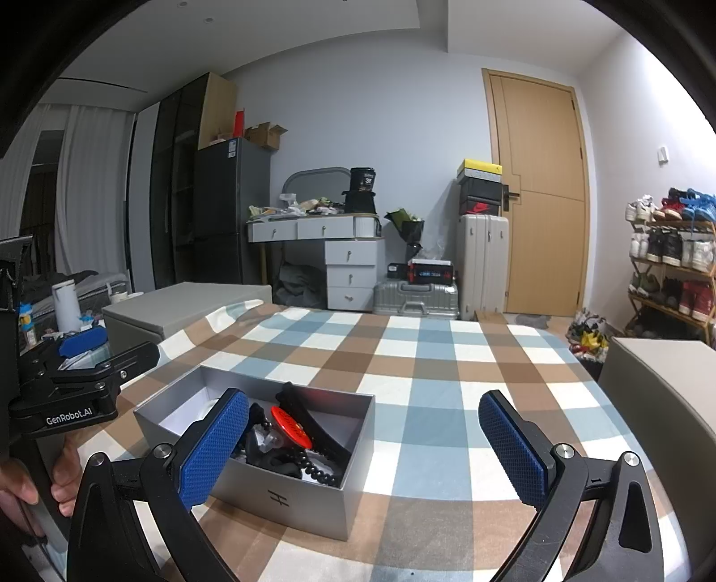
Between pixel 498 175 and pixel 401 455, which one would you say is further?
pixel 498 175

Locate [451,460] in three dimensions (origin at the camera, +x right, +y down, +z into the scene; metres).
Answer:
(0.076, 0.132, 0.210)

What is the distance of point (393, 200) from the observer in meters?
2.026

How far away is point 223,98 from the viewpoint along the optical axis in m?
1.831

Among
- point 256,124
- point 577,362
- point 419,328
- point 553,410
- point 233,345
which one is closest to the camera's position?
point 553,410

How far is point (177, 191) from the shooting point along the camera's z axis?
77.19 inches

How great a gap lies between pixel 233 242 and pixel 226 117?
143.7cm

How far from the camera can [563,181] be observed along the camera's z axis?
1645mm

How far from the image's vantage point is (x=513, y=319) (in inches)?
75.05

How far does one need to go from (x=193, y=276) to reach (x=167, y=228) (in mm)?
590

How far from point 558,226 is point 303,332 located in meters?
2.220

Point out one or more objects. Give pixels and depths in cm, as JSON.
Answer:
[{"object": "red disc", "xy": [291, 431], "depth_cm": 17.4}, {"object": "silver open box", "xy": [296, 499], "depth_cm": 13.0}]

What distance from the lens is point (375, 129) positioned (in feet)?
6.163

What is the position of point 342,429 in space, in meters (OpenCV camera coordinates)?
(-0.020, 0.102, 0.224)

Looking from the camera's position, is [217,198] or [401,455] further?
[217,198]

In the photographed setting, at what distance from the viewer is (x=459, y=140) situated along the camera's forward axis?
1769 millimetres

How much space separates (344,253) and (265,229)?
61.7cm

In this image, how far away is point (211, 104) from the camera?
67.41 inches
